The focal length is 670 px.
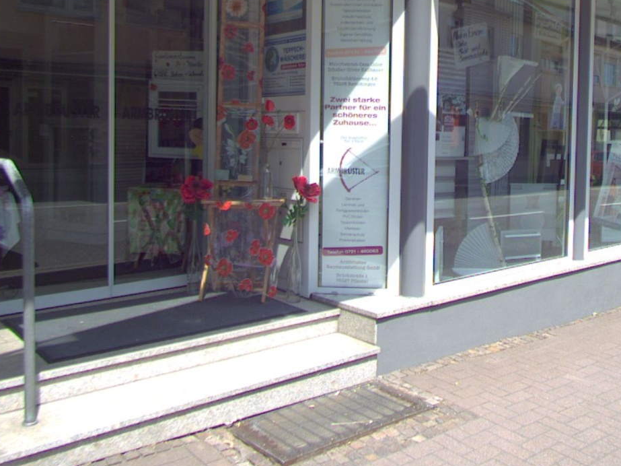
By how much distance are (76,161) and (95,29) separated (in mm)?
1429

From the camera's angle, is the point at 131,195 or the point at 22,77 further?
the point at 22,77

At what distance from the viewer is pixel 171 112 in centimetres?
549

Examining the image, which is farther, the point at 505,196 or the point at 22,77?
the point at 22,77

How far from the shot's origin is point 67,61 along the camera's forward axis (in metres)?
6.19

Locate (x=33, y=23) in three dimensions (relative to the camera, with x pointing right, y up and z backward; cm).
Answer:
(-287, 210, -692)

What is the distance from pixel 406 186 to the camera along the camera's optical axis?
426 centimetres

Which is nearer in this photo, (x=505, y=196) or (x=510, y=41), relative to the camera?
(x=510, y=41)

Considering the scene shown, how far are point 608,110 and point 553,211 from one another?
67.5 inches

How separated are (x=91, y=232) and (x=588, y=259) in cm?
444

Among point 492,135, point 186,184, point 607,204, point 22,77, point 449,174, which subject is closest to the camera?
point 186,184

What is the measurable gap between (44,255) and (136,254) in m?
0.93

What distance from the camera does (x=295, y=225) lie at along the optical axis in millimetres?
4362

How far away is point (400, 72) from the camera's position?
4.18m

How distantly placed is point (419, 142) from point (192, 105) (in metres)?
1.86

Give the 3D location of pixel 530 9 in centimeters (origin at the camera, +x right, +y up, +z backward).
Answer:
(211, 206, -615)

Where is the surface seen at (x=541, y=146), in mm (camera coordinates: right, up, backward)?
(2201, 788, -6224)

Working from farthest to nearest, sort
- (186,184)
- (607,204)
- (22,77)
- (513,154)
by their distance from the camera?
(22,77)
(607,204)
(513,154)
(186,184)

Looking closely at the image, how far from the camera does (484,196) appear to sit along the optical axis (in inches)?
233

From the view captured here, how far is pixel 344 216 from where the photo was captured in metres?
4.36

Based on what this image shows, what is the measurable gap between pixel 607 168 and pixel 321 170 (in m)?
3.81

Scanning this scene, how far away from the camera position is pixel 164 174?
17.3 feet

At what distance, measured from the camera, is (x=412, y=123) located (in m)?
4.18
